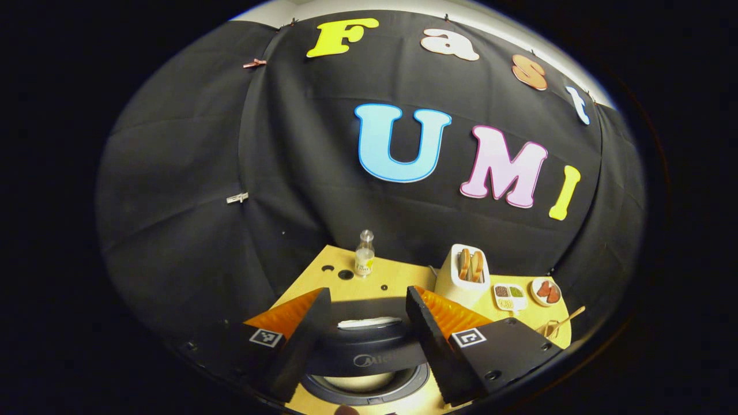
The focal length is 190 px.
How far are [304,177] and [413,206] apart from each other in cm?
44.6

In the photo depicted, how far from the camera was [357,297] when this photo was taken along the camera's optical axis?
1.723 ft

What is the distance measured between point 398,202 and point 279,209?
0.53 metres

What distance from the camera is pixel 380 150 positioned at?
61.6cm

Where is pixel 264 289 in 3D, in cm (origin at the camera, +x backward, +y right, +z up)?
(-81.8, -60.8, -49.1)

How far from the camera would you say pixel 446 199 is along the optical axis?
2.113ft

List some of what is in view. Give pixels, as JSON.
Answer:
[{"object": "rice cooker", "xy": [365, 361]}]

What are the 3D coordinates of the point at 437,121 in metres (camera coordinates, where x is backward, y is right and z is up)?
(-0.537, 0.217, 0.344)

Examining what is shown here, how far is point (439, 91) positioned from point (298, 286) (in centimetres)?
89.0

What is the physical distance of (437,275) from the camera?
2.128 feet

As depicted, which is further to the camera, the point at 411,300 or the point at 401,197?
the point at 401,197

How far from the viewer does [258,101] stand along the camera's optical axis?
558 millimetres

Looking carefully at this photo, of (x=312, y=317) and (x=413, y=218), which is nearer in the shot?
(x=312, y=317)

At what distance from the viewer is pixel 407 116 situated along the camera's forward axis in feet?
1.80

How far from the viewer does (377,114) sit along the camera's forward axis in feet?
1.85

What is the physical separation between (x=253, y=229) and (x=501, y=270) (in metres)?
1.23

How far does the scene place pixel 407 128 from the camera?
0.57 m

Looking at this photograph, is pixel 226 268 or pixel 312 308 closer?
pixel 312 308
